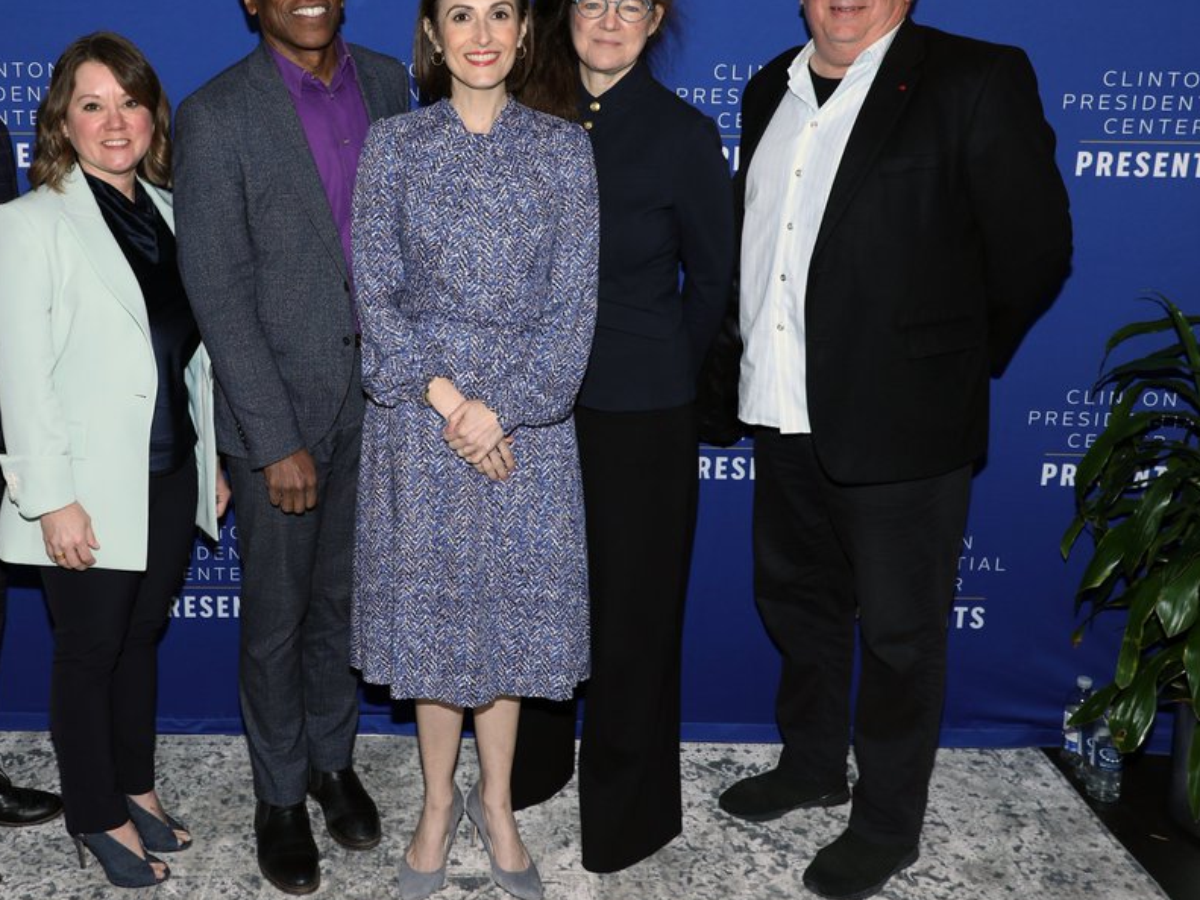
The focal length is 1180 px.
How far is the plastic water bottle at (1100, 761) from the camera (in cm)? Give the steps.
Opposite edges: (1106, 720), (1100, 803)
Actual size ≈ 21.4 cm
Size in pixels = √((1106 - 1100)² + (803 - 720)²) = 83 px
Depth = focal length · actual size / size in pixels = 1180 · 21.4 / 83 = 304.2 cm
